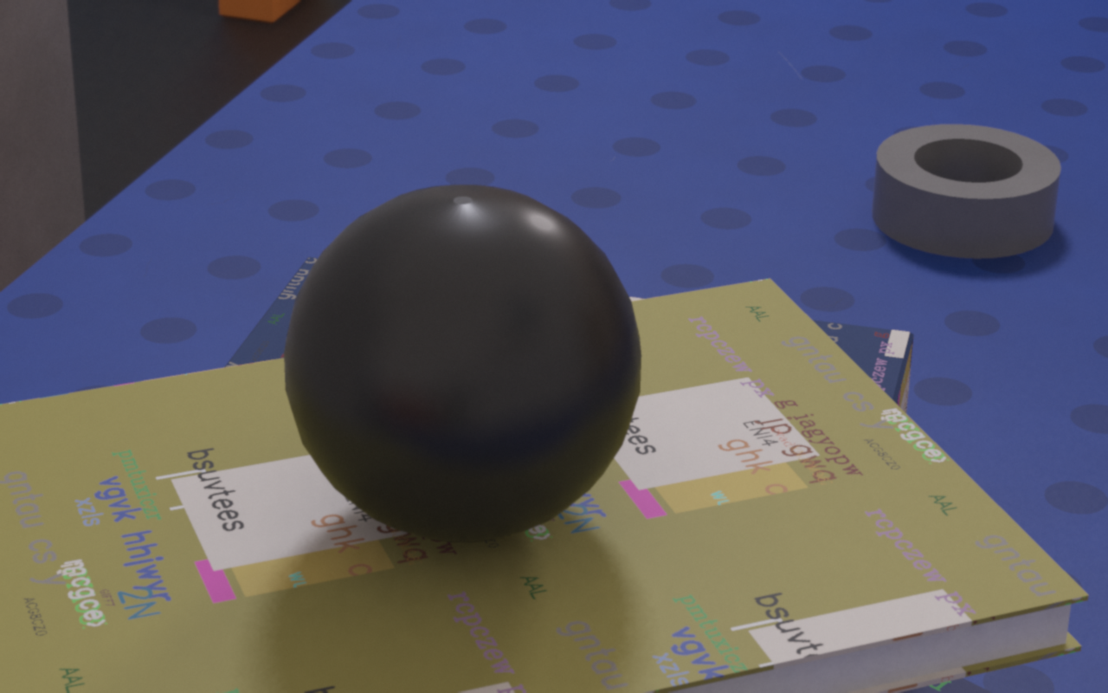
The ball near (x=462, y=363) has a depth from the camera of 36.6 centimeters.
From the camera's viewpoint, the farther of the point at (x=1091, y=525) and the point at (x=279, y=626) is the point at (x=1091, y=525).
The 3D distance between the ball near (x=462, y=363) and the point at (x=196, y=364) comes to 30.0 centimeters.
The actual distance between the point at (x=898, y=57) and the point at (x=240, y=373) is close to 45.6 centimeters.
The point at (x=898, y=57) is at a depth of 85.6 centimeters.
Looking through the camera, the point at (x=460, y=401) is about 36.6 centimeters away.
